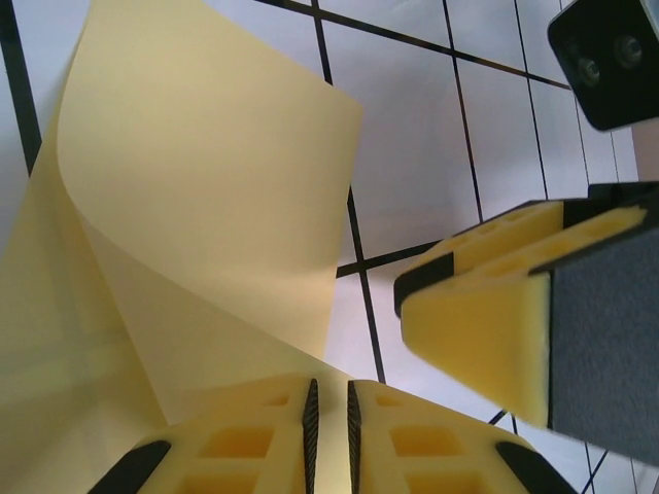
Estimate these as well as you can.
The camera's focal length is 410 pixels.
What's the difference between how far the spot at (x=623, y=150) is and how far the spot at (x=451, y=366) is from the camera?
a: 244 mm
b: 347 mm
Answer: b
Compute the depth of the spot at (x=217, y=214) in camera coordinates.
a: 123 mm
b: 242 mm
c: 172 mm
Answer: a
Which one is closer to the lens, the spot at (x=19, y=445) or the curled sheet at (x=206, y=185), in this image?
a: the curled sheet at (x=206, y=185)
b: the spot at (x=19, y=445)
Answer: b
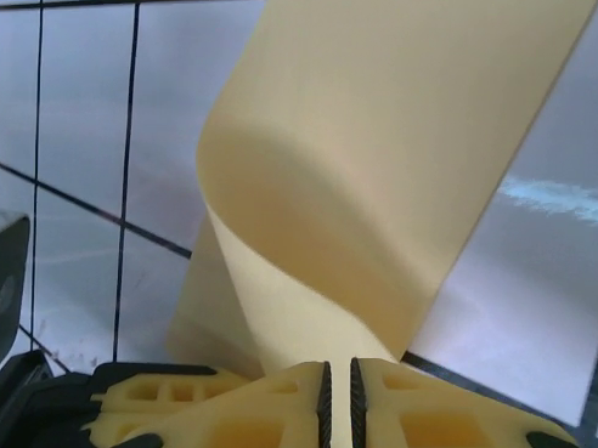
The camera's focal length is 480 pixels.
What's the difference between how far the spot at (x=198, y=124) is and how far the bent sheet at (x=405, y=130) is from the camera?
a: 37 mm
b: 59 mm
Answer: b
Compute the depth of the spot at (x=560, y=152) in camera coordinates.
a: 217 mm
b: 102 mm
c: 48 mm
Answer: b
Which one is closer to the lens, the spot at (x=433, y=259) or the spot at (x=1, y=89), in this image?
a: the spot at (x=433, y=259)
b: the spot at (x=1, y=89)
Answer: a
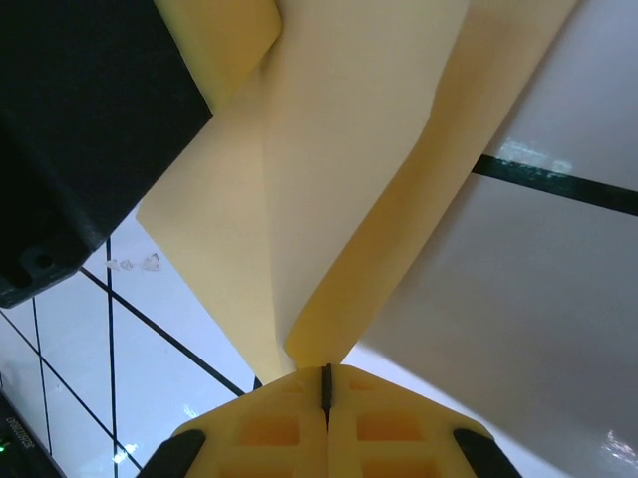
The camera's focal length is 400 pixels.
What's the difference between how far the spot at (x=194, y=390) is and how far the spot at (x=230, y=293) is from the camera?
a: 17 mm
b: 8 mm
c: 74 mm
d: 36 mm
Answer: d
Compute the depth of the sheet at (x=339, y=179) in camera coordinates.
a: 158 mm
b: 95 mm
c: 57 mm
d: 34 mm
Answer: b
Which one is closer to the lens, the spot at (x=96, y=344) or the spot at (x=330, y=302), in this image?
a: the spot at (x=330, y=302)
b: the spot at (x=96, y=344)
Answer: a
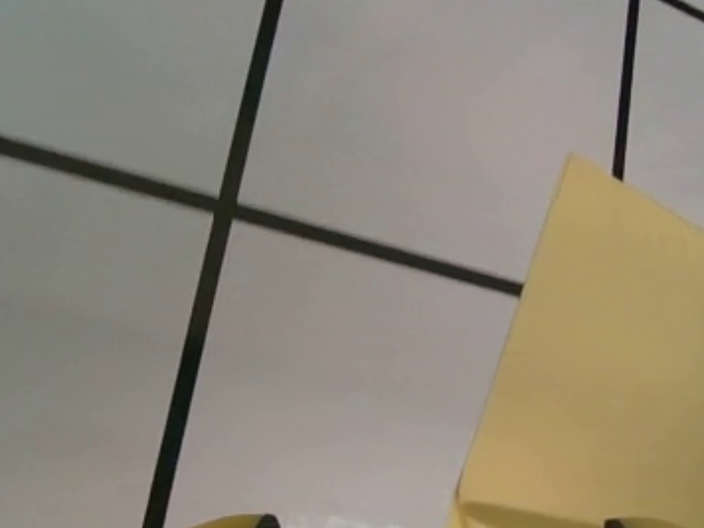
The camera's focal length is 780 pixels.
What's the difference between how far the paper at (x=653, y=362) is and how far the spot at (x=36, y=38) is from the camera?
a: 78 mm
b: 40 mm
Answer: b
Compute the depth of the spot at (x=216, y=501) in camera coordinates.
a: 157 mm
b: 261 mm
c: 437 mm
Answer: a
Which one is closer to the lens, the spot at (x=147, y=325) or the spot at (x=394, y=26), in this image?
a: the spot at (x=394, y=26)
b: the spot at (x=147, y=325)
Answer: b
